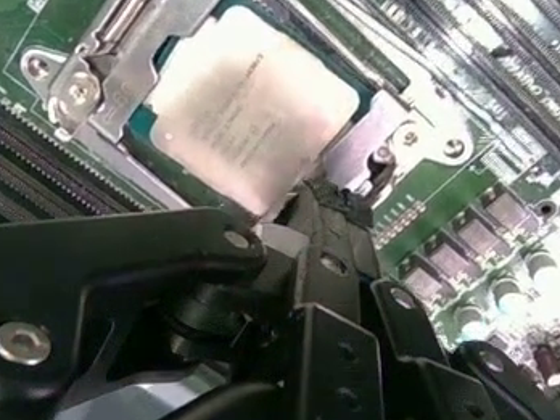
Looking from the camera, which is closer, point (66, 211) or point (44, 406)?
point (44, 406)

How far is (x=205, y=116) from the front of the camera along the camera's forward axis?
0.529 feet

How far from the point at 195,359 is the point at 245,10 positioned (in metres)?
0.083

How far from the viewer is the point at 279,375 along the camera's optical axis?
3.50 inches

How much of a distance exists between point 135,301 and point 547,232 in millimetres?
126

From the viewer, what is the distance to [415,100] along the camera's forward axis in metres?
0.161

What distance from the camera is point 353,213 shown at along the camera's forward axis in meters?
0.150

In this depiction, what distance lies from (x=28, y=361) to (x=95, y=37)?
0.351 ft

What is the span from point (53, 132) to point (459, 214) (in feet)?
0.369

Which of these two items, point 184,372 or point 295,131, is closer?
point 184,372

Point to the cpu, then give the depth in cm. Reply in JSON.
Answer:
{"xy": [247, 113], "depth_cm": 16.0}

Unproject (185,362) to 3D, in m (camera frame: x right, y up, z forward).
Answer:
(-0.016, -0.025, 0.105)

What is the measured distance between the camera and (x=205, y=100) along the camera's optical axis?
0.159 metres

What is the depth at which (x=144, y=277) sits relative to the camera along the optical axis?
92 mm

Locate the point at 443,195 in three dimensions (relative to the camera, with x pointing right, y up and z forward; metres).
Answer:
(0.044, 0.004, 0.174)

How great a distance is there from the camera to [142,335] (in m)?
0.104

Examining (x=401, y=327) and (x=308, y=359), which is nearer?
(x=308, y=359)

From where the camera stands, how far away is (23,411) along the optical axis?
6.5cm
